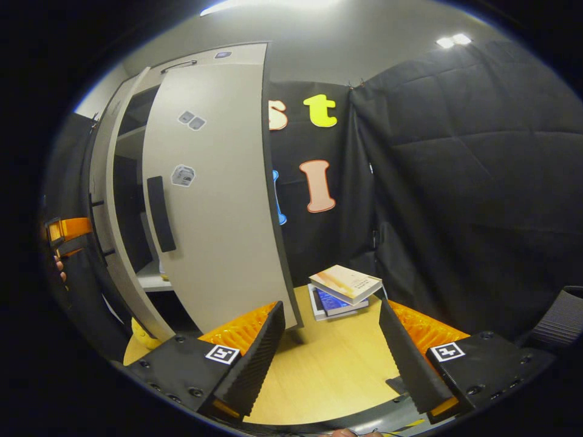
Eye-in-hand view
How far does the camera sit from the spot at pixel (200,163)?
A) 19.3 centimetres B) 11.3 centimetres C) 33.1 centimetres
C

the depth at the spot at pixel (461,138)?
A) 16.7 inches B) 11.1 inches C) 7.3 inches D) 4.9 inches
A

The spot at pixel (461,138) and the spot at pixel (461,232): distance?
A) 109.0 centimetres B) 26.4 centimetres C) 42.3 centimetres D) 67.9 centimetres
C

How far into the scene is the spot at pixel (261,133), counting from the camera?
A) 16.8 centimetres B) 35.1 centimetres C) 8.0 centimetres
B

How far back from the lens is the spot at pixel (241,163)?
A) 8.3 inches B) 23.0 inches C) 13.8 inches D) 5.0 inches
C

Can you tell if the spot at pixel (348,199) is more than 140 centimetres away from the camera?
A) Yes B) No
B

